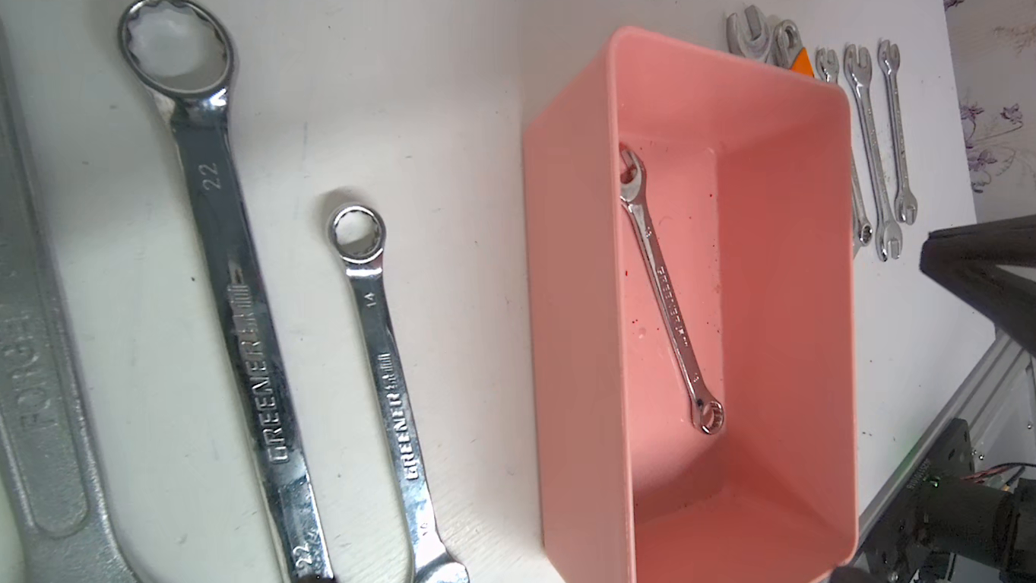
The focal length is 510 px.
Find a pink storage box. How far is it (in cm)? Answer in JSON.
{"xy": [695, 525], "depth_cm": 29.9}
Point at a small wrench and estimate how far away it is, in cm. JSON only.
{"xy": [704, 408], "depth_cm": 31.7}
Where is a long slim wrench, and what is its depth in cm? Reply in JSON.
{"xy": [436, 572], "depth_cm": 22.7}
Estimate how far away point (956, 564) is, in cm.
48.1
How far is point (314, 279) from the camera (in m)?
0.20
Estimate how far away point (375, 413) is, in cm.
21.4
